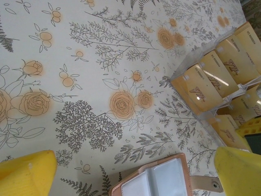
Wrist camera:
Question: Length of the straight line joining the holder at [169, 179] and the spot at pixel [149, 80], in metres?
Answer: 0.152 meters

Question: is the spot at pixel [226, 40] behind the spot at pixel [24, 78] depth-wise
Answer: yes

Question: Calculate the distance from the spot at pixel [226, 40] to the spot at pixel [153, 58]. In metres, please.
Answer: 0.120 meters

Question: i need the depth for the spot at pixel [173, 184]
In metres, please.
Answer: 0.230 meters

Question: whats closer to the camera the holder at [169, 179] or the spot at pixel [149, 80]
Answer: the holder at [169, 179]

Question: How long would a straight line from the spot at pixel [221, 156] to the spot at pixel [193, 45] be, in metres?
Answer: 0.328 meters

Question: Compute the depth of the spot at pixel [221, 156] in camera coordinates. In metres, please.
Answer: 0.087 meters

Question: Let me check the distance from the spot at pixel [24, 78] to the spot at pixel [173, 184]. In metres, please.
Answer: 0.236 meters

